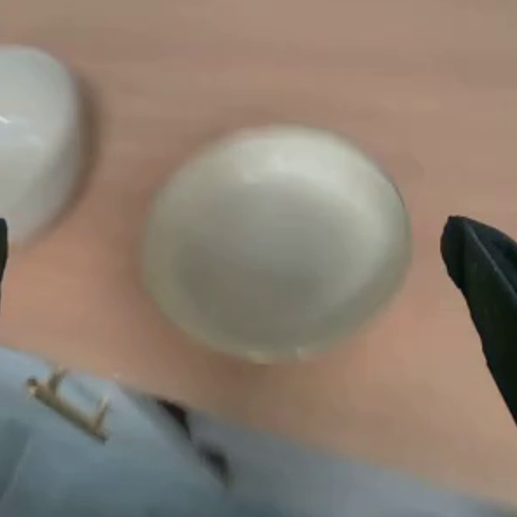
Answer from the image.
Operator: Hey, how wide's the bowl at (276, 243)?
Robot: 5.5 inches
